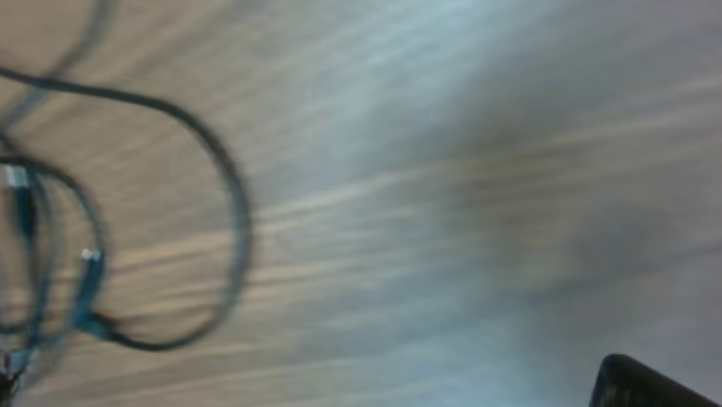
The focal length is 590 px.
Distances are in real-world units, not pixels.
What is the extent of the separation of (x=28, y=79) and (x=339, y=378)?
0.816 feet

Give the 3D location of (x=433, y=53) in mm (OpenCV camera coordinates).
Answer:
(35, -73, 286)

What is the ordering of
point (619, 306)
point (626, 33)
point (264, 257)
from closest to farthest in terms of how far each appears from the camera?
point (626, 33) < point (619, 306) < point (264, 257)

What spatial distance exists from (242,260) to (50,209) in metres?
0.126

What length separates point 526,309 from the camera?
30.3 centimetres

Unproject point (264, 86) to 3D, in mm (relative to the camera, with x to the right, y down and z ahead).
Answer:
(-51, -61, 303)

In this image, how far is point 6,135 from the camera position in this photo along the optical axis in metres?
0.336

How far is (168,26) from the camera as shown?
0.306 meters

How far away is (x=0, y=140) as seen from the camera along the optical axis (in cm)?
33.7

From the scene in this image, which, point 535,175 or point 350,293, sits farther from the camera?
point 350,293

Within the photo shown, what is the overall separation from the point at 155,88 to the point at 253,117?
0.060 m

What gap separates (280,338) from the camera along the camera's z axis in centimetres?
33.0

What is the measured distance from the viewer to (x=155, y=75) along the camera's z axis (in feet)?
1.025

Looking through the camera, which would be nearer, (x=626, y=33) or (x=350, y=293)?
(x=626, y=33)

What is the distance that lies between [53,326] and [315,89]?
0.730 ft

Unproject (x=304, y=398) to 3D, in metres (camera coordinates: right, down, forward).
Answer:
(-0.032, 0.109, 0.334)

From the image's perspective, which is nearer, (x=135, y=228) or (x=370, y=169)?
(x=370, y=169)

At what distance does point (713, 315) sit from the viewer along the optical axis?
28.8cm

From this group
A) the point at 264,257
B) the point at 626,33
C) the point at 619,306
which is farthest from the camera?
the point at 264,257

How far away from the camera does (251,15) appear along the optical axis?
0.297 metres

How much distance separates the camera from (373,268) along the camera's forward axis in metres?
0.312

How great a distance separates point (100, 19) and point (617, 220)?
28.7 cm

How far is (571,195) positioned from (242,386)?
20.6cm
